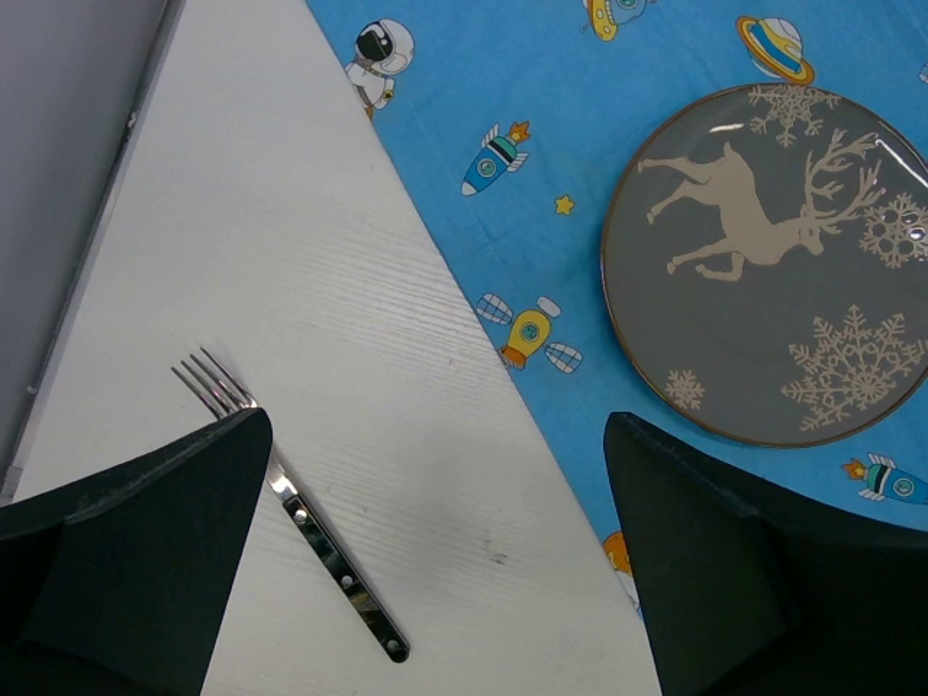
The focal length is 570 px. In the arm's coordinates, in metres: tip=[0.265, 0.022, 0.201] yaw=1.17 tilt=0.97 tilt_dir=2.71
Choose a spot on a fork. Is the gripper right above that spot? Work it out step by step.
Fork: at (326, 548)
Where the gripper would land: (434, 412)
Gap right in the image ≈ -0.061 m
Gap up in the image ≈ -0.078 m
Image right, in the arm's axes = (cos(yaw), sin(yaw)) = (cos(1.17), sin(1.17)) = (0.390, 0.921)
Image up, in the arm's axes = (-sin(yaw), cos(yaw)) = (-0.921, 0.390)
Move = gap right * image right + gap up * image up = -0.061 * (0.390, 0.921) + (-0.078) * (-0.921, 0.390) = (0.048, -0.087) m
New position = tip + move = (0.265, 0.022) + (0.048, -0.087) = (0.313, -0.065) m
Length of the move = sqrt(0.048^2 + (-0.087)^2) = 0.099 m
Lined up (within 0.02 m)? 0.099 >= 0.02, so no
